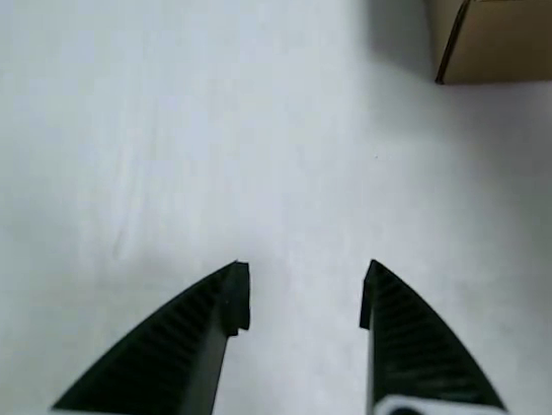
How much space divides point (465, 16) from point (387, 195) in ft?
0.237

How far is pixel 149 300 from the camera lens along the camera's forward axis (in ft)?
0.604

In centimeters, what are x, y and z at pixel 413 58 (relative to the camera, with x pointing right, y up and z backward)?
(6.4, 7.0, -21.5)

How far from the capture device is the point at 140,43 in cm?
23.6

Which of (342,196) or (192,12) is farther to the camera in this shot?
(192,12)

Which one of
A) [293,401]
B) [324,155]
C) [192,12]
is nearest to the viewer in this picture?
[293,401]

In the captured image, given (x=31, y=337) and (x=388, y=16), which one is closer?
(x=31, y=337)

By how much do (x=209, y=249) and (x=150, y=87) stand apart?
3.55 inches

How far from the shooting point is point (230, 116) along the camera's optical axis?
0.700 ft

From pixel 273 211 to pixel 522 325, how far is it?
102 mm

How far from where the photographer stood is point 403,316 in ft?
0.350

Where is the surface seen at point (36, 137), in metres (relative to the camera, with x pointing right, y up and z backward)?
(-0.115, 0.034, -0.221)

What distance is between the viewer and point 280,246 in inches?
7.36

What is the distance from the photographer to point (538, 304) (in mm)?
169

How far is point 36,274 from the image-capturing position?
194 millimetres

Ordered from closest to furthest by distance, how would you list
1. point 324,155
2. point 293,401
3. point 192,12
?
point 293,401 → point 324,155 → point 192,12

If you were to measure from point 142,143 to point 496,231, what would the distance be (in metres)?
0.157

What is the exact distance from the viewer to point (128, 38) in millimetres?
238

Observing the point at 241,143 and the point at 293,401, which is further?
the point at 241,143

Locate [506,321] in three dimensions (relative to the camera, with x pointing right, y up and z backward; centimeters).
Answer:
(8.4, -4.1, -16.8)

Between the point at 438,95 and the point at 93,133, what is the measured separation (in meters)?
0.161

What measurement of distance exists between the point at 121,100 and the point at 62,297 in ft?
0.317

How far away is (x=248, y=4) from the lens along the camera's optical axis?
0.782 feet
